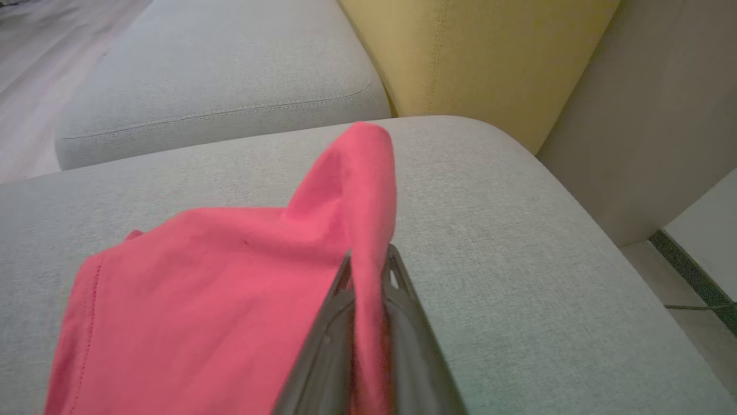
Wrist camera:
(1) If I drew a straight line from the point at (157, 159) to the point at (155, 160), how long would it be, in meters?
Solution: 0.003m
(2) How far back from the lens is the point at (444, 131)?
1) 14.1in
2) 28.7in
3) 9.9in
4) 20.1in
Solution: 1
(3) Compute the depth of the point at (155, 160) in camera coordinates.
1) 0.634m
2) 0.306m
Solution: 2
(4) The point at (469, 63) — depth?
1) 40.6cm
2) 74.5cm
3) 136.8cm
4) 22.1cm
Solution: 1
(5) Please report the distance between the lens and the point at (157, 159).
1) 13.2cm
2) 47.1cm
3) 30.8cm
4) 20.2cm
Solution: 3
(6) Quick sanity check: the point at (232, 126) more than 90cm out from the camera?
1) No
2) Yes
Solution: 1
